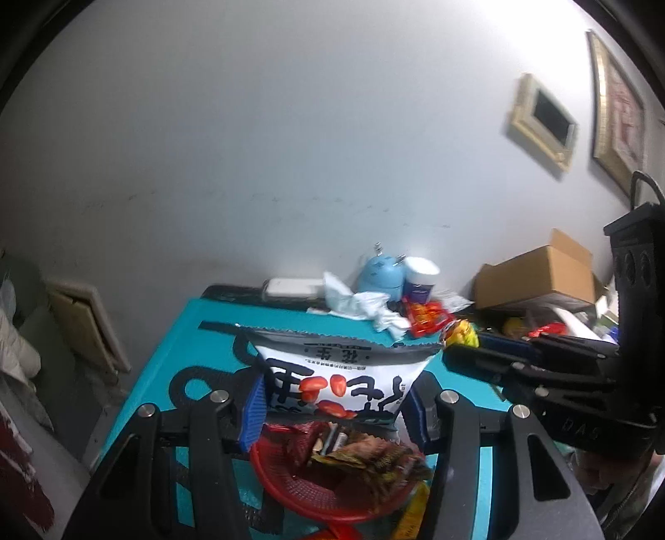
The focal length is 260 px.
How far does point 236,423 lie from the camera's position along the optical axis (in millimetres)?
66

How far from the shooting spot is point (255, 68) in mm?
339

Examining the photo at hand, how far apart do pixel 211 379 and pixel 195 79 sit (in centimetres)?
52.4

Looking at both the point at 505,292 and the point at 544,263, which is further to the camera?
the point at 505,292

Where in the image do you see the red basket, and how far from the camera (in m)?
(290, 493), 0.170 m

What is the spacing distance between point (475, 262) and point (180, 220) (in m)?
0.669

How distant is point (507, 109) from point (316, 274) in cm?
57.0

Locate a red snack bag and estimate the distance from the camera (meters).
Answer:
(426,318), 0.450 meters

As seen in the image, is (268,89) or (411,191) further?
(411,191)

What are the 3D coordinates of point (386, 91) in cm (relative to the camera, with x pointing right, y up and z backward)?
(9.8, 32.5, -37.4)

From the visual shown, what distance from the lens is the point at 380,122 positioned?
1.326 feet

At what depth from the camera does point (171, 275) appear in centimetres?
52.2

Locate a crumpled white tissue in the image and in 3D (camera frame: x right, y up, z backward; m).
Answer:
(357, 305), at (0.045, -0.064, -0.459)

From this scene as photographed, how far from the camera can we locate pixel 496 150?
0.421m

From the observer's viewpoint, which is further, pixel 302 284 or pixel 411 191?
pixel 302 284

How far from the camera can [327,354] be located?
3.49 inches

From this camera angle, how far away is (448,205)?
18.91 inches

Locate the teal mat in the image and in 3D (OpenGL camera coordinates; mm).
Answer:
[174, 345], at (-249, -116, -335)

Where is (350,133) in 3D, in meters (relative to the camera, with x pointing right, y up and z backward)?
(0.032, 0.246, -0.413)

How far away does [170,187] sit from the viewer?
431 mm

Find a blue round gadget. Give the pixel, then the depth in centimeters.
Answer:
(381,272), 46.8 centimeters

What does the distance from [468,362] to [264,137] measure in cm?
45.2

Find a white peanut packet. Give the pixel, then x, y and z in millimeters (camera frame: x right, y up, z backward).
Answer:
[339, 376], at (3, -37, -84)
